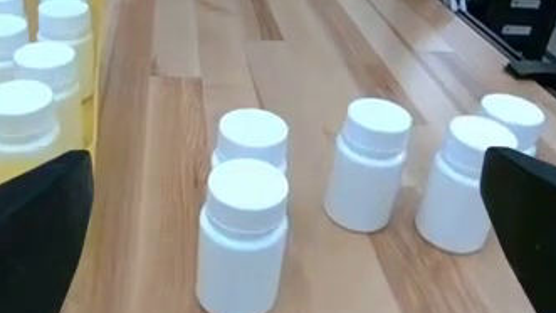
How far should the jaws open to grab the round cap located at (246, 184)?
3.3 cm or so.
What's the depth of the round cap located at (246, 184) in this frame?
Its depth is about 23.5 cm.
